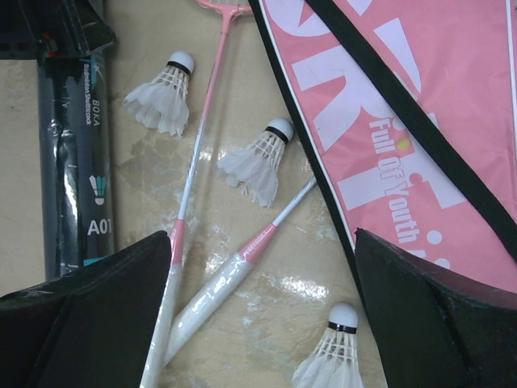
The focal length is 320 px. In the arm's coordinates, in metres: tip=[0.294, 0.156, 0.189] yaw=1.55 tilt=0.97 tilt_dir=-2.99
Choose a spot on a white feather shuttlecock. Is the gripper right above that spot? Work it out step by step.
White feather shuttlecock: pixel (252, 166)
Where the gripper would land: (306, 229)
Error right in the image ≈ -0.040 m
Error up in the image ≈ 0.056 m
Image right, in the arm's axes = (cos(yaw), sin(yaw)) = (cos(1.55), sin(1.55)) = (0.021, 1.000)
Image up, in the arm's axes = (-sin(yaw), cos(yaw)) = (-1.000, 0.021)
Move = error right · image right + error up · image up = -0.040 · (0.021, 1.000) + 0.056 · (-1.000, 0.021) = (-0.057, -0.039) m
Goal = tip + move = (0.294, 0.156) + (-0.057, -0.039) = (0.237, 0.117) m
Distance to move = √((-0.057)² + (-0.039)²) = 0.069 m
Lined up (within 0.02 m)? 0.069 ≥ 0.02, so no
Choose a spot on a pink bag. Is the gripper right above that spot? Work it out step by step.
Pink bag: pixel (449, 50)
Where the gripper would land: (306, 229)
Error right in the image ≈ 0.127 m
Error up in the image ≈ 0.153 m
Image right, in the arm's axes = (cos(yaw), sin(yaw)) = (cos(1.55), sin(1.55)) = (0.021, 1.000)
Image up, in the arm's axes = (-sin(yaw), cos(yaw)) = (-1.000, 0.021)
Move = error right · image right + error up · image up = 0.127 · (0.021, 1.000) + 0.153 · (-1.000, 0.021) = (-0.150, 0.130) m
Goal = tip + move = (0.294, 0.156) + (-0.150, 0.130) = (0.144, 0.286) m
Distance to move = √((-0.150)² + 0.130²) = 0.198 m
Lined up (within 0.02 m)? 0.198 ≥ 0.02, so no
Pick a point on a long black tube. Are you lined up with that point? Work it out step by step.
Long black tube: pixel (74, 133)
Where the gripper would land: (306, 229)
Error right in the image ≈ -0.231 m
Error up in the image ≈ 0.098 m
Image right, in the arm's axes = (cos(yaw), sin(yaw)) = (cos(1.55), sin(1.55)) = (0.021, 1.000)
Image up, in the arm's axes = (-sin(yaw), cos(yaw)) = (-1.000, 0.021)
Move = error right · image right + error up · image up = -0.231 · (0.021, 1.000) + 0.098 · (-1.000, 0.021) = (-0.103, -0.229) m
Goal = tip + move = (0.294, 0.156) + (-0.103, -0.229) = (0.191, -0.073) m
Distance to move = √((-0.103)² + (-0.229)²) = 0.251 m
Lined up (within 0.02 m)? 0.251 ≥ 0.02, so no
